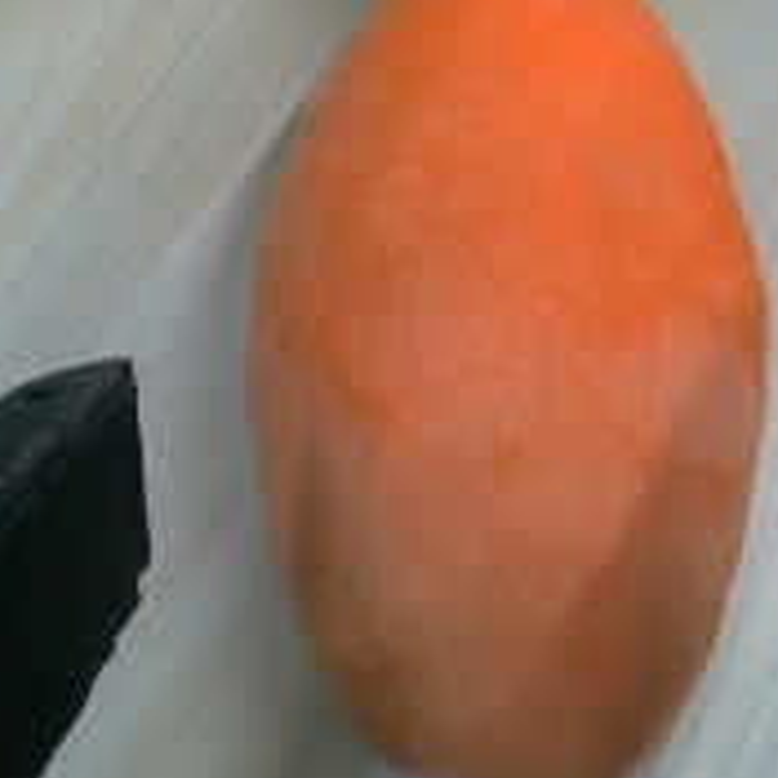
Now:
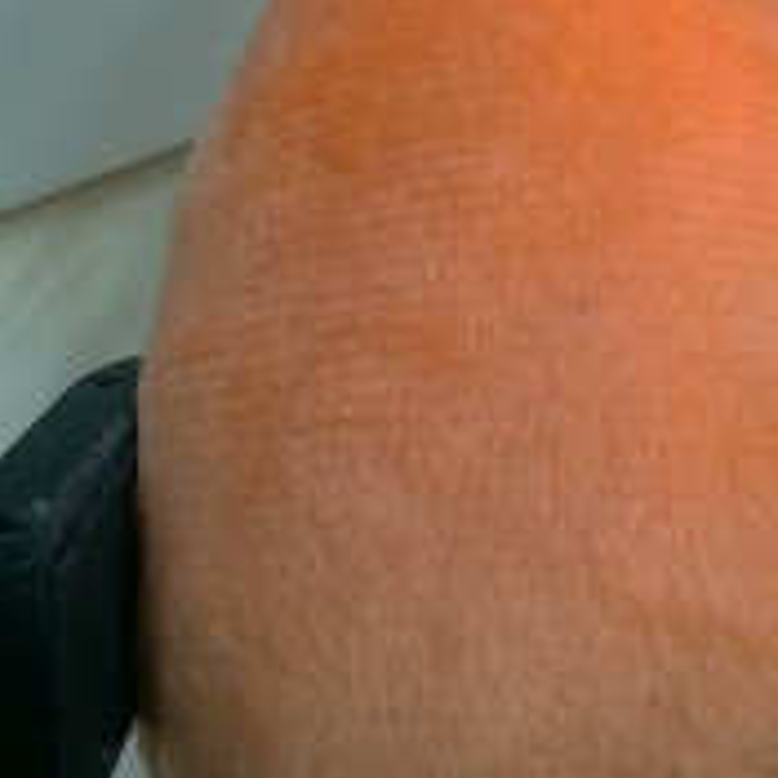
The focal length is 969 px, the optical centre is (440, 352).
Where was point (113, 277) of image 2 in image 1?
out of view
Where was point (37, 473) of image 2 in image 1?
on the gripper
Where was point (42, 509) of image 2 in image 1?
on the gripper
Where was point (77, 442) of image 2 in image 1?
on the gripper
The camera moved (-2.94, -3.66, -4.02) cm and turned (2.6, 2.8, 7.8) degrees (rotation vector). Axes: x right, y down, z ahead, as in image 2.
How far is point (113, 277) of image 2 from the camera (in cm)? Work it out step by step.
Match in image 1: out of view, so can't triangulate
Depth ≈ 23.0 cm
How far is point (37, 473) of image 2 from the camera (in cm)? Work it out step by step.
Match in image 1: it moves with the camera, so can't triangulate
Depth ≈ 7.4 cm
